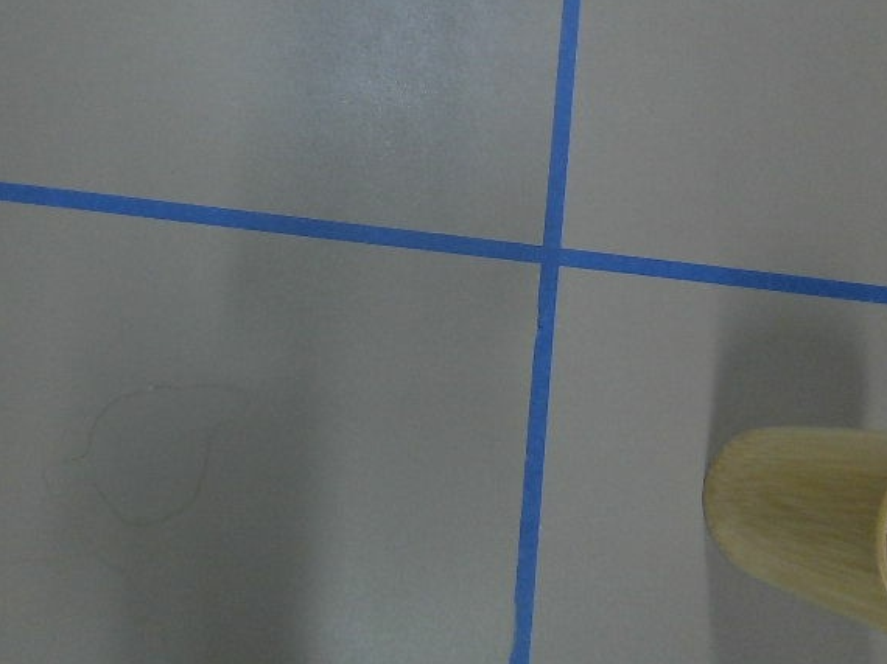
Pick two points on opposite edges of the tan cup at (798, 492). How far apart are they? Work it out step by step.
Real span ≈ 7.5 cm
Edges: (798, 428), (798, 594)
Span in pixels = 594 − 428 = 166 px
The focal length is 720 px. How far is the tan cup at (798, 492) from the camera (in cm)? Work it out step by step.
Distance = focal length × real span ÷ span in pixels = 720 × 7.5 ÷ 166 = 32.5 cm
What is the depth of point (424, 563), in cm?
36.9
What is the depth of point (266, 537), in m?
0.366
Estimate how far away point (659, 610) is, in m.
0.371
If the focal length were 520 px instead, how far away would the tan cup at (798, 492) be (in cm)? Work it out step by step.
Distance = focal length × real span ÷ span in pixels = 520 × 7.5 ÷ 166 = 23.5 cm
